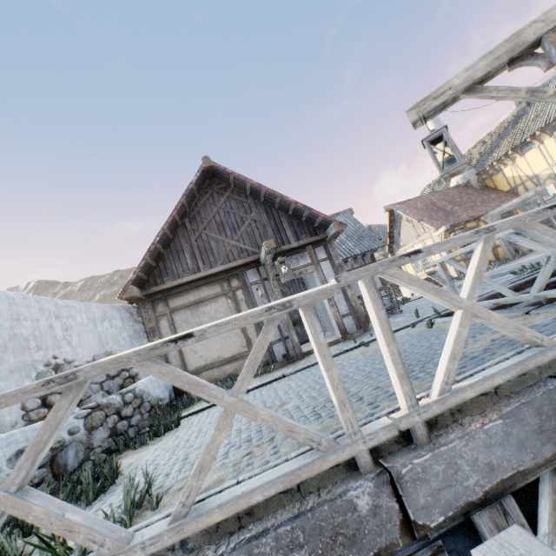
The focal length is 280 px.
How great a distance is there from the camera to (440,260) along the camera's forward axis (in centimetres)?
529

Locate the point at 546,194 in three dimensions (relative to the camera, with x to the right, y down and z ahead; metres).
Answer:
(12.75, -3.97, 13.18)

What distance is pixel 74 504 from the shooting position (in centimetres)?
298

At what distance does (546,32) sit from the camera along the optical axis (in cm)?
279

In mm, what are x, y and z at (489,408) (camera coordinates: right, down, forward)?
(1428, 883, 1877)

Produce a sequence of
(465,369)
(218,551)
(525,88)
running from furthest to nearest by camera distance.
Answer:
(525,88), (465,369), (218,551)

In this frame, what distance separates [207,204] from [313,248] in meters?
3.37

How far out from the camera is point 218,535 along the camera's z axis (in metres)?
1.58

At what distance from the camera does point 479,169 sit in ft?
59.5

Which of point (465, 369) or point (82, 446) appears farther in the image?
point (82, 446)

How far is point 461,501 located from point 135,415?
5530mm

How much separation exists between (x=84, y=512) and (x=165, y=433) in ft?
11.5

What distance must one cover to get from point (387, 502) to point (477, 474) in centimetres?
59

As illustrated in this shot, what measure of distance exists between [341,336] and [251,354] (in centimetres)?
656

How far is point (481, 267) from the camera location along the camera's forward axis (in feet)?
6.79

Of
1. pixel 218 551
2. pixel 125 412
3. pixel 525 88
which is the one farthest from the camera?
pixel 125 412

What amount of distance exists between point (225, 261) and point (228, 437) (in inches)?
203

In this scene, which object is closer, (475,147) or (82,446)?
(82,446)

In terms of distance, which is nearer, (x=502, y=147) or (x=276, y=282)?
(x=276, y=282)

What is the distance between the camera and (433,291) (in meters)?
1.97

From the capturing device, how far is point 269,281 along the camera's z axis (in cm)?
776

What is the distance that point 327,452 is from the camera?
1.66 meters

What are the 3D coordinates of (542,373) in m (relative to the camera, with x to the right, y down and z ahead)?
(1.92, 0.69, 2.02)
